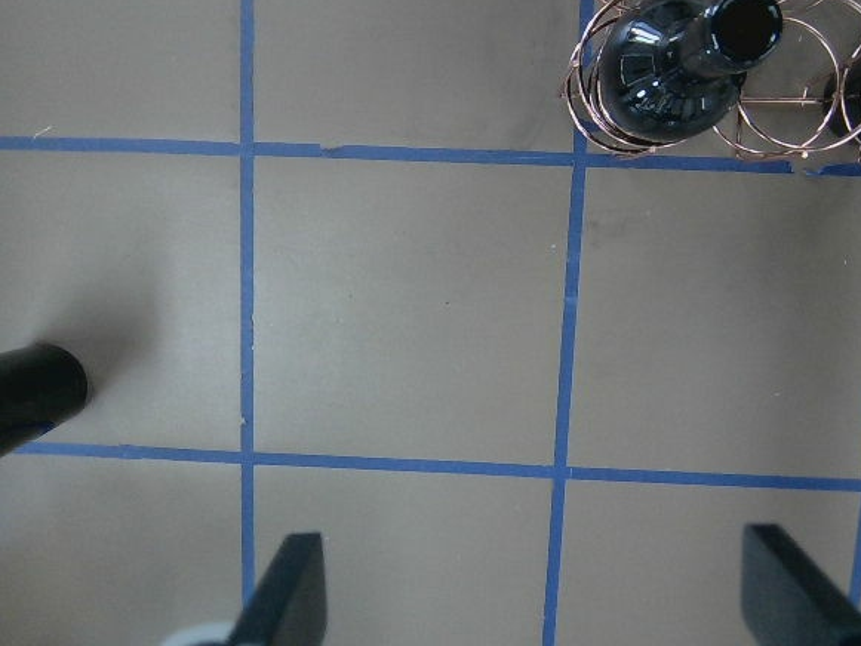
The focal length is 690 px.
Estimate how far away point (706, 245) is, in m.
0.507
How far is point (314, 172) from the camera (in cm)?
50.7
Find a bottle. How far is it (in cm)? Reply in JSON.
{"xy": [676, 57], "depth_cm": 29.2}
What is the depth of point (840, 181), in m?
0.498
